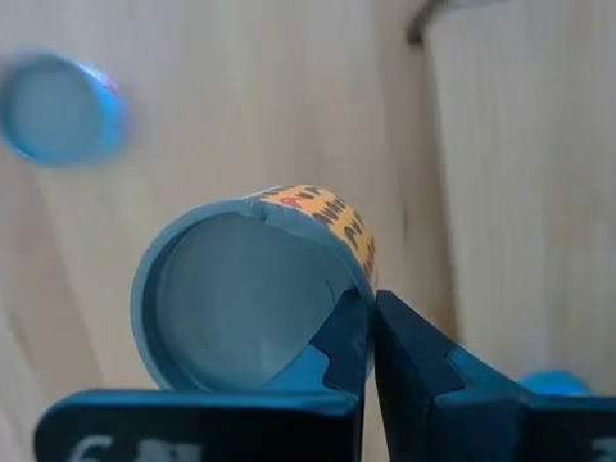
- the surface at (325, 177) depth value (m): 0.282
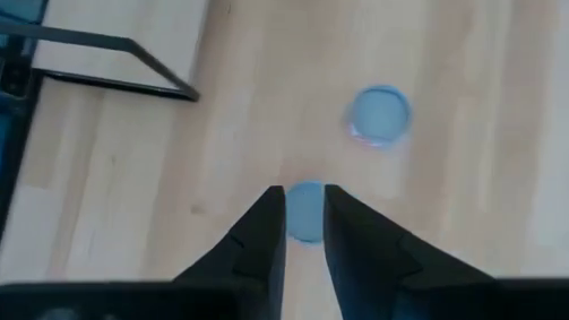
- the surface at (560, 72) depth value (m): 0.425
